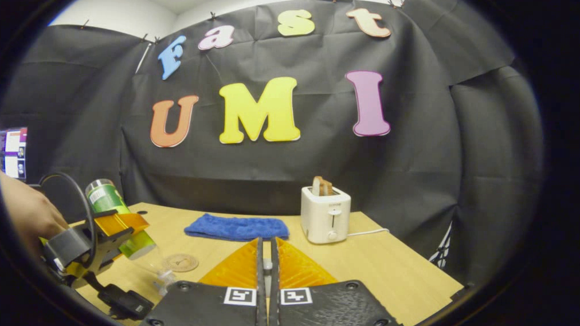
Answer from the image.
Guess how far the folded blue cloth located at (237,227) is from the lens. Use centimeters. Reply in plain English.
55.9 cm.

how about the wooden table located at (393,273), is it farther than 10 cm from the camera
yes

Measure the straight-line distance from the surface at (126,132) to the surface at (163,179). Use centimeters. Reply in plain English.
approx 47.8 cm

